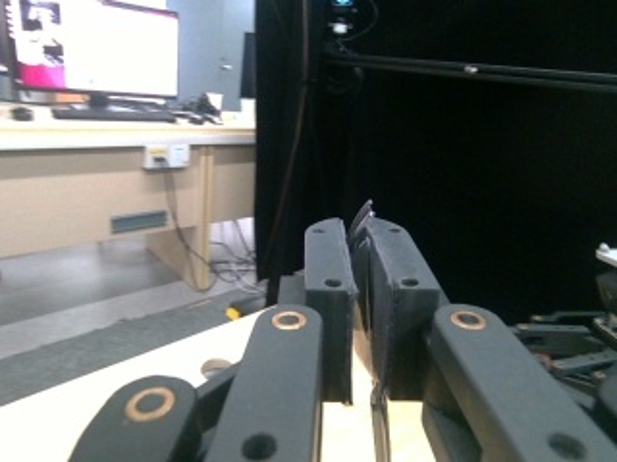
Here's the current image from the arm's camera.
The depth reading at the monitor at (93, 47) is 1.59 m.
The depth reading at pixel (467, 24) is 1.16 m.
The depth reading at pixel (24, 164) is 1.26 m.
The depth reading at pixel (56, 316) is 1.55 m.
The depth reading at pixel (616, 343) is 0.28 m.
